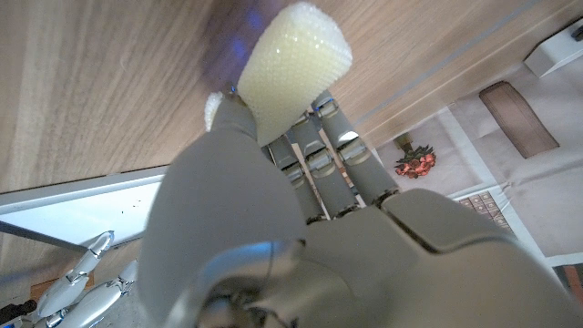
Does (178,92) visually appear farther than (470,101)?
No

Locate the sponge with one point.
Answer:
(294, 67)

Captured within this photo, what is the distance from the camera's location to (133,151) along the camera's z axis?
18.8cm

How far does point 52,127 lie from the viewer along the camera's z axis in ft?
0.447

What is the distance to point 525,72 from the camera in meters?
0.398

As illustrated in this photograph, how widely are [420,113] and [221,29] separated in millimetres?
476

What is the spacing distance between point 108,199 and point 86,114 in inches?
5.25

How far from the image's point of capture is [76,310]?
1.034 ft

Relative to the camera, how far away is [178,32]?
0.116 metres

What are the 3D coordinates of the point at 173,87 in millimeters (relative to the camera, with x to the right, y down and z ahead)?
(-82, -55, 146)

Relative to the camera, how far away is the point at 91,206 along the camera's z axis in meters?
0.231

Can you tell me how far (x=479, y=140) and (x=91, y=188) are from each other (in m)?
0.664

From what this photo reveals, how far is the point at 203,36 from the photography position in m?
0.124

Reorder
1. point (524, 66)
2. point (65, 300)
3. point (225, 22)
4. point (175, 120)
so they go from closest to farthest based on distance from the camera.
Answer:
point (225, 22) < point (175, 120) < point (65, 300) < point (524, 66)

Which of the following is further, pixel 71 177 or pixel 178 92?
pixel 71 177

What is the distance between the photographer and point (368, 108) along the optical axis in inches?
12.75

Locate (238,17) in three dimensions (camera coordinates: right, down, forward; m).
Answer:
(-0.029, -0.084, 0.122)

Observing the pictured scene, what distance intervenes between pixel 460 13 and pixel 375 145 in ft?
1.203
